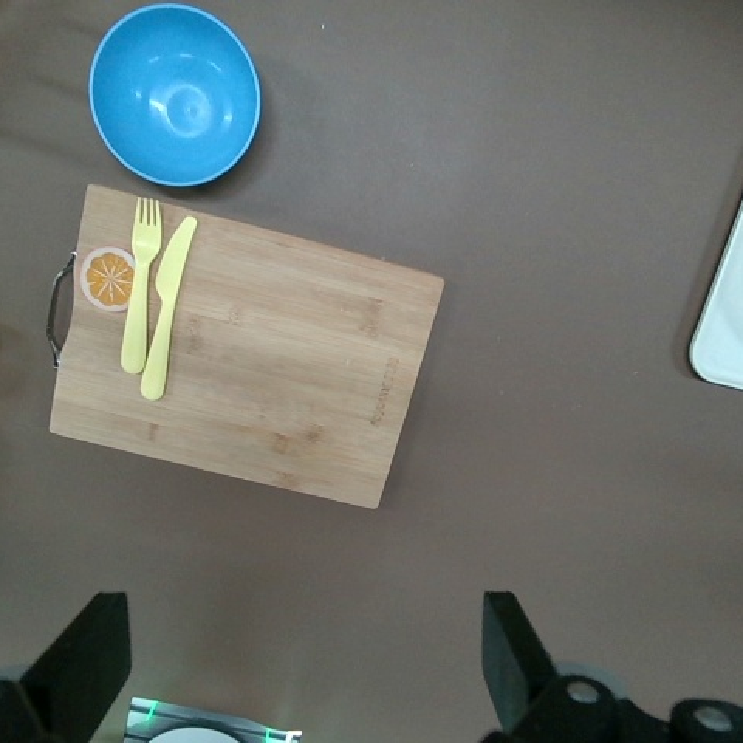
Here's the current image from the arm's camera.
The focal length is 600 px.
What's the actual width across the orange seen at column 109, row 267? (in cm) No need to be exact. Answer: approximately 5 cm
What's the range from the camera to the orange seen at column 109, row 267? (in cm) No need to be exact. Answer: approximately 54 cm
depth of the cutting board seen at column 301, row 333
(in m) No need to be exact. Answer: approximately 0.56 m
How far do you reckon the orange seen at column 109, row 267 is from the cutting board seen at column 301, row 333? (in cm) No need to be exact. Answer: approximately 18 cm
